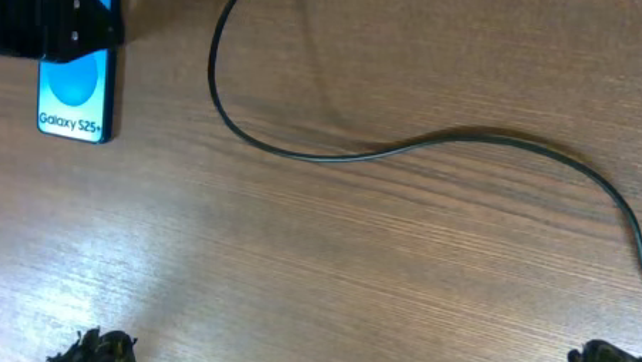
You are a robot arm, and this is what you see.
- The point at (577, 74) vs the point at (395, 244): is the first one nearer the camera? Return a boolean.
- true
- Camera-wise, the point at (111, 361) or the point at (266, 317), which is closer?
- Should be the point at (111, 361).
- How far away does the point at (524, 56) sit from the point where this was shot in millimetres?
- 279 mm from the camera.
- Estimate the extra distance from the camera to the point at (274, 123) compared with the point at (537, 248). Use millimetres.
- The point at (274, 123) sits 63 mm further back.
- Estimate the distance that separates the point at (266, 317) and the point at (274, 123). Use millimetres.
- About 149 mm, straight-line.
